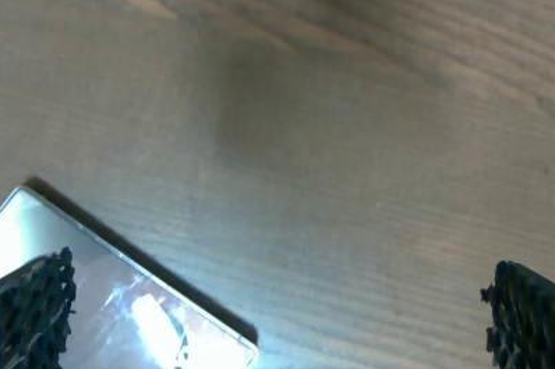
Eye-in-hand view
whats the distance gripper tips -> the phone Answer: 189 mm
